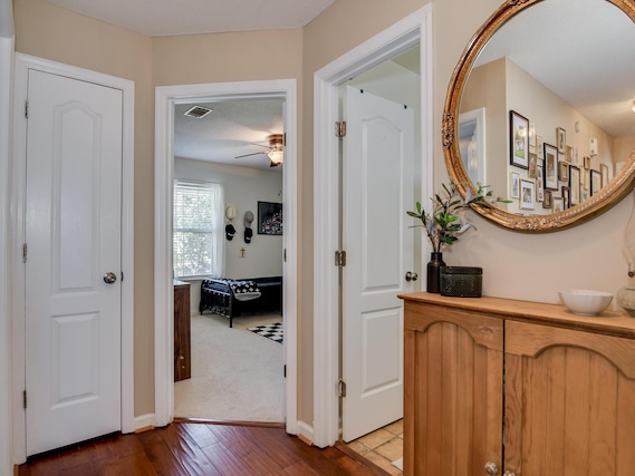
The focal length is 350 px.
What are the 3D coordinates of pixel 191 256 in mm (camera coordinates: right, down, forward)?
(-2079, 312, 5661)

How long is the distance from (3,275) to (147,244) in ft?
2.42

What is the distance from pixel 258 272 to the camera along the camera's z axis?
6483 mm

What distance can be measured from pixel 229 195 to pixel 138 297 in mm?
4076

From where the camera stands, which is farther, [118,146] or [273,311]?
[273,311]

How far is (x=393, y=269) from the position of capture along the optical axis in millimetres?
2280

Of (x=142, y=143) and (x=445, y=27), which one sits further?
(x=142, y=143)

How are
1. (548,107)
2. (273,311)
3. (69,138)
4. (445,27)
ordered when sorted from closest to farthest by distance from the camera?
(548,107) → (445,27) → (69,138) → (273,311)

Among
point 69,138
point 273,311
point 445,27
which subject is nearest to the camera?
point 445,27

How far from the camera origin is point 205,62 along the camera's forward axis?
222cm

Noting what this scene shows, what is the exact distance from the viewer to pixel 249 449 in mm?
1991

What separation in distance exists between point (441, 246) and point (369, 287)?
831mm

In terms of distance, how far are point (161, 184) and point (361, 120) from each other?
1319 millimetres

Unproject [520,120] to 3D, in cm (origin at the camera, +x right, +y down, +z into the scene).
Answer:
(67, -39, 119)

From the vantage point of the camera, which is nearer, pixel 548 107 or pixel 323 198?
pixel 548 107

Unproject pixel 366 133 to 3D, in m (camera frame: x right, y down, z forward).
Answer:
(0.30, -0.64, 2.16)

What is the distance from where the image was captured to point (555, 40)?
1.12 meters

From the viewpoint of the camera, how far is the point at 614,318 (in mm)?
863

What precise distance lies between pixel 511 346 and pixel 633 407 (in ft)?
0.83

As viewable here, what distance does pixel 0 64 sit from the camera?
1612 mm

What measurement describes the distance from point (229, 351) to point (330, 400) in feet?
7.05

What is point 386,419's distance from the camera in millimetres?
2278

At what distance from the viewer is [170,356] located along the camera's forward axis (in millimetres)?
2238
